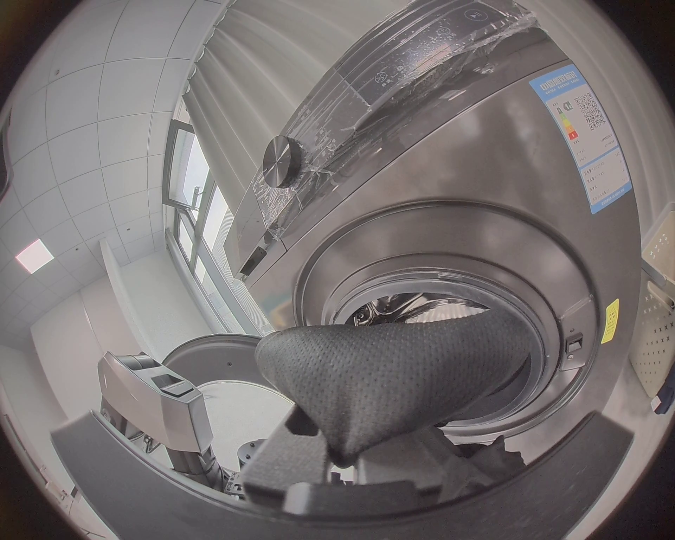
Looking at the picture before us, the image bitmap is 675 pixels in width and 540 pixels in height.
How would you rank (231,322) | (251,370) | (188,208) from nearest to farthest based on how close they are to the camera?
1. (251,370)
2. (188,208)
3. (231,322)

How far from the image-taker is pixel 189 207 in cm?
217.0

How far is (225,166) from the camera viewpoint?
1.025 m

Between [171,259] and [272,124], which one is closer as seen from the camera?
[272,124]

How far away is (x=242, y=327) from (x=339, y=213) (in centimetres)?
280.5

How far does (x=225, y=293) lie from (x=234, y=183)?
1.892 meters

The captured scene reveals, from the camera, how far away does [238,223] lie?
0.303 meters

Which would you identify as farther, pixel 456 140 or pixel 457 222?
pixel 457 222

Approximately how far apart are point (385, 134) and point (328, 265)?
0.540ft

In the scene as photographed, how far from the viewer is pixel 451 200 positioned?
0.130 metres

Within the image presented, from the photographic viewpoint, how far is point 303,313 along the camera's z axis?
31.9 centimetres

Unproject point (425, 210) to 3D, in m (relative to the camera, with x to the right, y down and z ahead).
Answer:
(0.077, -0.052, 0.147)

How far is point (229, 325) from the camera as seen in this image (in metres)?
2.891

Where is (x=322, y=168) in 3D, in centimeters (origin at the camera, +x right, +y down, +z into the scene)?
(-1.5, -10.1, 16.7)

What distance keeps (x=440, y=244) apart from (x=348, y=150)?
0.122 m

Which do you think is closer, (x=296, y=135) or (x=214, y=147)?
(x=296, y=135)

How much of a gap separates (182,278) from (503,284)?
4.220 m

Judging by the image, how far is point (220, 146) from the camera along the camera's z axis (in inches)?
37.80

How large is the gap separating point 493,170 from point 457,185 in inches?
1.23

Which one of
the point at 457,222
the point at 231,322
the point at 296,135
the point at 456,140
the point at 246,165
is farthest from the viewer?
the point at 231,322

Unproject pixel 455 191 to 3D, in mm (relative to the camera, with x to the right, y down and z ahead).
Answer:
(95, -63, 124)

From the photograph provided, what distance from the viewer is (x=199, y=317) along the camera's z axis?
2.950 metres

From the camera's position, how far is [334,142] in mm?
149
